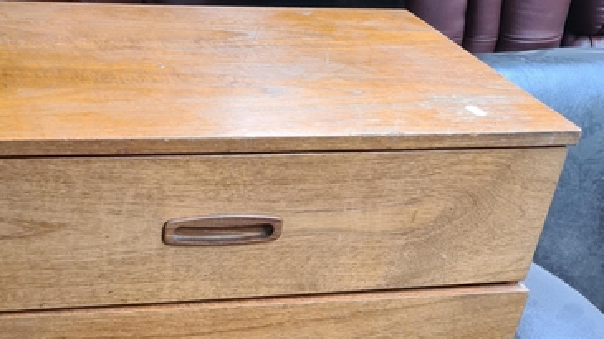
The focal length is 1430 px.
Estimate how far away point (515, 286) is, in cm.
171.8
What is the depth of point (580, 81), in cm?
206.2
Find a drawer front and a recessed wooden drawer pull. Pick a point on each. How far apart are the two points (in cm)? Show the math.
Drawer front: pixel (133, 207), depth ≈ 151.8 cm
Recessed wooden drawer pull: pixel (222, 230), depth ≈ 156.7 cm
Gap across the image ≈ 9.8 cm
Depth gap = 156.7 - 151.8 = 4.9 cm
Total distance = √(gap across the image² + depth gap²) = √(9.8² + 4.9²) = 11.0 cm
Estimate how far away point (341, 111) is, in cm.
157.9
